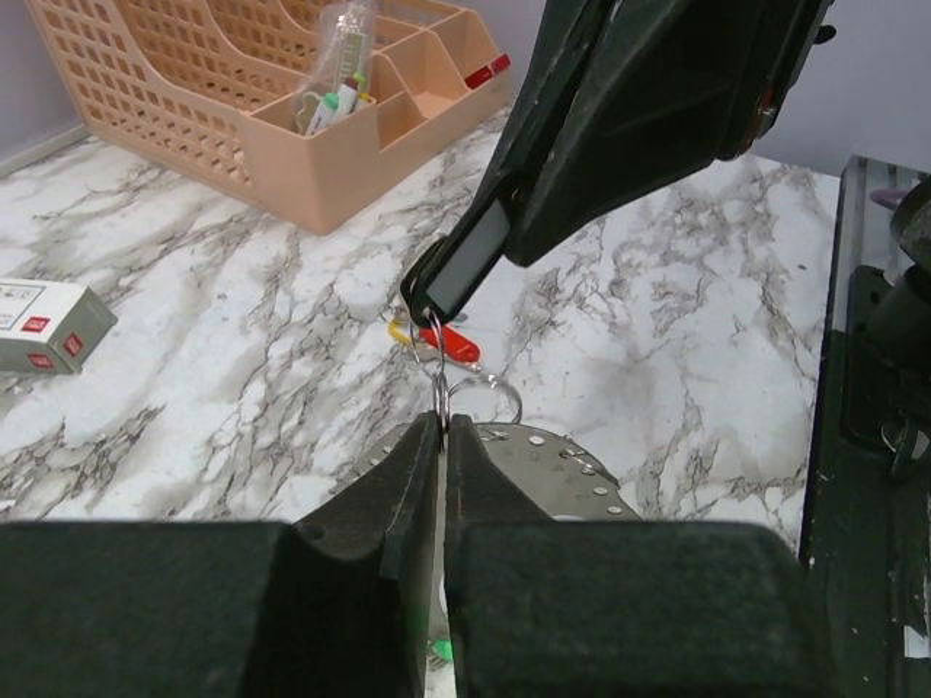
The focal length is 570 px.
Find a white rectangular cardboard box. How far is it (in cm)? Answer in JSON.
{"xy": [53, 323], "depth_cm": 35.4}
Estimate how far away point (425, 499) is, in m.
0.090
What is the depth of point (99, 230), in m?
0.471
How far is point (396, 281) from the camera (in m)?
0.446
